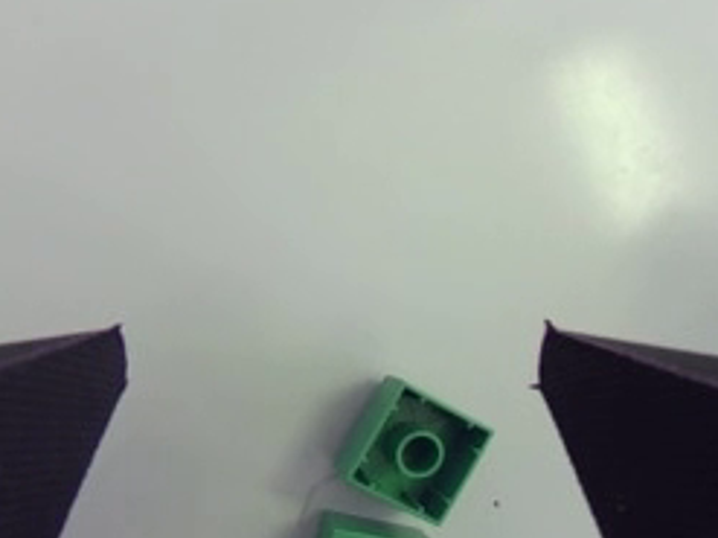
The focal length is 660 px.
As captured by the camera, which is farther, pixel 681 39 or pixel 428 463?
pixel 681 39

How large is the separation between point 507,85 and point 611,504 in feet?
0.509

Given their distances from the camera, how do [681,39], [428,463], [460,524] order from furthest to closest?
[681,39] > [460,524] > [428,463]

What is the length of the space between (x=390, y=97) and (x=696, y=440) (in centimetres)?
15.5

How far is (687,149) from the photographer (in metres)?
0.225

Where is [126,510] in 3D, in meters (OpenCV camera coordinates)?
(-0.067, 0.073, 0.179)

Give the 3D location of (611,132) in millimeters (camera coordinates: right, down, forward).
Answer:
(90, -46, 218)

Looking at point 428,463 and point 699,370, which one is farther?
point 428,463

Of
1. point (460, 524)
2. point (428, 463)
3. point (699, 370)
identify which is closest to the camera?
point (699, 370)

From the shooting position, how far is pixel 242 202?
19.2 centimetres

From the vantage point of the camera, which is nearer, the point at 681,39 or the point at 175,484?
the point at 175,484

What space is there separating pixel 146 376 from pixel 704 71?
0.231 m

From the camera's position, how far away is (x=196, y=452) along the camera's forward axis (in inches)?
7.27

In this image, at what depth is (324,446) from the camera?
19.2cm

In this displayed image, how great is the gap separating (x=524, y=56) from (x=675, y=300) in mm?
103

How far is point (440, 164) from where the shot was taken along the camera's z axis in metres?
0.204

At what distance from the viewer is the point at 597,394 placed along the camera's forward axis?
0.094 metres

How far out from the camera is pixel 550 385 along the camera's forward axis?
0.108 m

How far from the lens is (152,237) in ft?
0.609

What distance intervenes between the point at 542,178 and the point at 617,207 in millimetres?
31

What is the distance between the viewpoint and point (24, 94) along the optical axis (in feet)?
0.590

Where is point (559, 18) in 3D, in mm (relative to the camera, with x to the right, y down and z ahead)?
(73, -87, 217)

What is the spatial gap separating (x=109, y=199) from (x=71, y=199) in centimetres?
1.2
